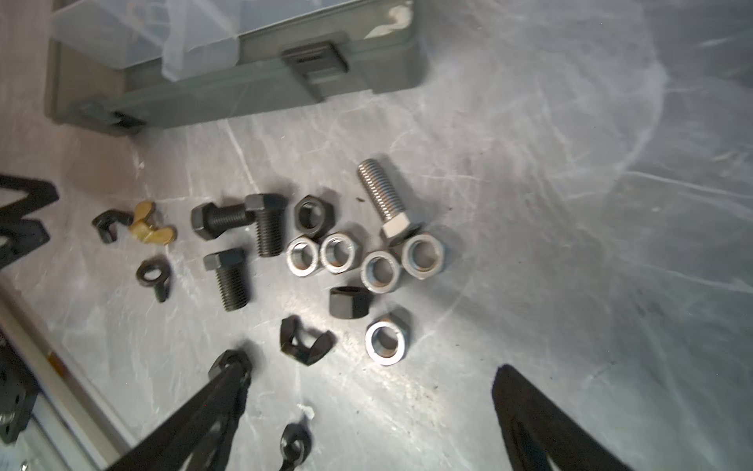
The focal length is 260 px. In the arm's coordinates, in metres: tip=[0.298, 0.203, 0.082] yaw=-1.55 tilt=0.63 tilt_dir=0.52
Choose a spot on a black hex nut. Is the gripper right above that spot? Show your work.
Black hex nut: pixel (349, 300)
Going straight down, the gripper lands at: (398, 331)
Error right in the image ≈ -0.025 m
Error up in the image ≈ 0.017 m
Image right, in the arm's axes = (cos(yaw), sin(yaw)) = (cos(-1.55), sin(-1.55)) = (0.021, -1.000)
Image up, in the arm's axes = (-sin(yaw), cos(yaw)) = (1.000, 0.021)
Move = error right × image right + error up × image up = -0.025 × (0.021, -1.000) + 0.017 × (1.000, 0.021) = (0.016, 0.025) m
Target = tip + move = (0.298, 0.203) + (0.016, 0.025) = (0.314, 0.228) m
Length of the move = √(0.016² + 0.025²) = 0.030 m
Lined up (within 0.02 m)? 0.030 ≥ 0.02, so no
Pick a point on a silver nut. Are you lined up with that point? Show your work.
Silver nut: pixel (422, 272)
Going straight down, the gripper lands at: (398, 331)
Error right in the image ≈ 0.014 m
Error up in the image ≈ 0.031 m
Image right, in the arm's axes = (cos(yaw), sin(yaw)) = (cos(-1.55), sin(-1.55)) = (0.021, -1.000)
Image up, in the arm's axes = (-sin(yaw), cos(yaw)) = (1.000, 0.021)
Move = error right × image right + error up × image up = 0.014 × (0.021, -1.000) + 0.031 × (1.000, 0.021) = (0.031, -0.013) m
Target = tip + move = (0.298, 0.203) + (0.031, -0.013) = (0.329, 0.190) m
Length of the move = √(0.031² + (-0.013)²) = 0.034 m
Lined up (within 0.02 m)? 0.034 ≥ 0.02, so no
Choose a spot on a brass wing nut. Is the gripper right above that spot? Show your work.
Brass wing nut: pixel (142, 229)
Going straight down, the gripper lands at: (398, 331)
Error right in the image ≈ -0.214 m
Error up in the image ≈ 0.058 m
Image right, in the arm's axes = (cos(yaw), sin(yaw)) = (cos(-1.55), sin(-1.55)) = (0.021, -1.000)
Image up, in the arm's axes = (-sin(yaw), cos(yaw)) = (1.000, 0.021)
Move = error right × image right + error up × image up = -0.214 × (0.021, -1.000) + 0.058 × (1.000, 0.021) = (0.054, 0.215) m
Target = tip + move = (0.298, 0.203) + (0.054, 0.215) = (0.352, 0.418) m
Length of the move = √(0.054² + 0.215²) = 0.222 m
Lined up (within 0.02 m)? 0.222 ≥ 0.02, so no
